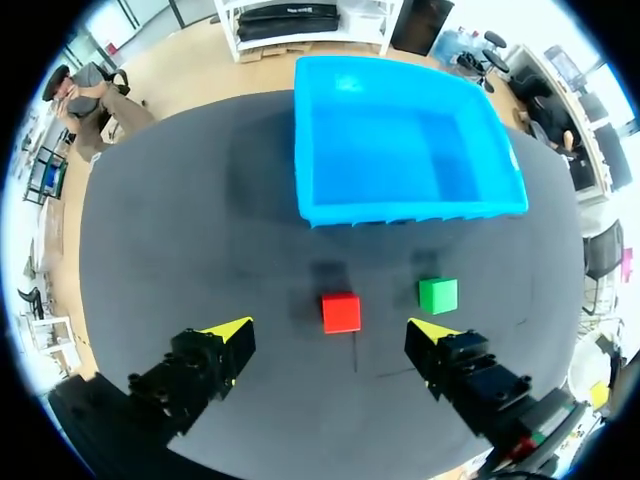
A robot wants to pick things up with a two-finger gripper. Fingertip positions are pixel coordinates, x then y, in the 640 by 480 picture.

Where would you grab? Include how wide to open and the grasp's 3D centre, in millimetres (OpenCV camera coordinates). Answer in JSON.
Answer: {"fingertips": [[431, 330], [434, 255]], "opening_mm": 79, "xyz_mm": [106, 50, 192]}

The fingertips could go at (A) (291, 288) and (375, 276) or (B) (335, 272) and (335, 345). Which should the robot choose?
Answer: B

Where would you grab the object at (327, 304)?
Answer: [[310, 311], [366, 308]]

